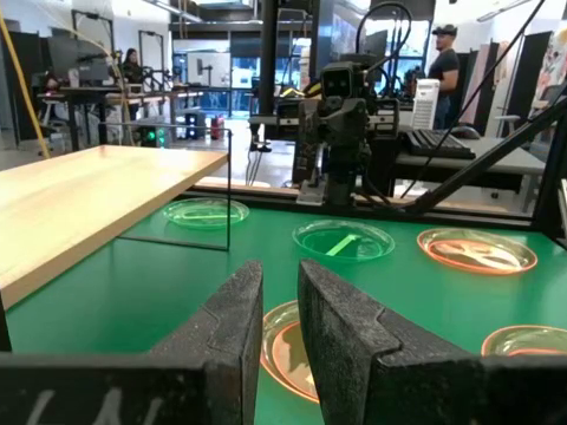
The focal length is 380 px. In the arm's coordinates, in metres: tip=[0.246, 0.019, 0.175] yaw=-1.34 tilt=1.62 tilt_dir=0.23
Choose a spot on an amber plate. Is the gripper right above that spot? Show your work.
Amber plate: at (521, 340)
Going straight down, the gripper lands: below the picture
Error right in the picture ≈ 0.271 m
Error up in the picture ≈ 0.232 m
Picture right, in the arm's axes = (cos(yaw), sin(yaw)) = (cos(-1.34), sin(-1.34)) = (0.229, -0.973)
Picture up, in the arm's axes = (-sin(yaw), cos(yaw)) = (0.973, 0.229)
Move = error right × picture right + error up × picture up = 0.271 × (0.229, -0.973) + 0.232 × (0.973, 0.229) = (0.288, -0.211) m
Target = tip + move = (0.246, 0.019) + (0.288, -0.211) = (0.534, -0.192) m
Distance to move = √(0.288² + (-0.211)²) = 0.357 m
Lined up (within 0.02 m)? 0.357 ≥ 0.02, so no
